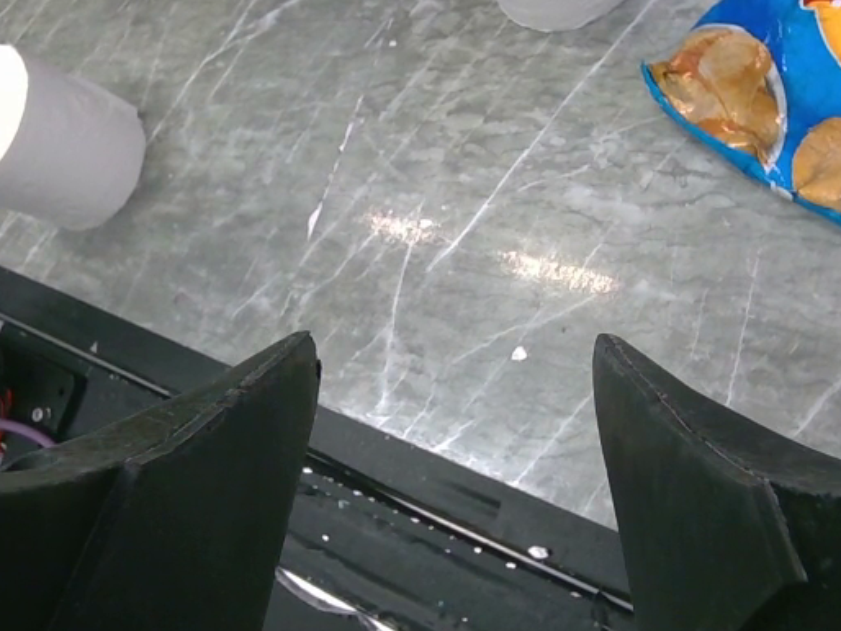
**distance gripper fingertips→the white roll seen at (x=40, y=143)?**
43.7cm

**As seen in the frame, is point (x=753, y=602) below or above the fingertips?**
below

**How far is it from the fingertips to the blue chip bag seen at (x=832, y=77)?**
28.6cm

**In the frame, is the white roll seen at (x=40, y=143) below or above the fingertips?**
above

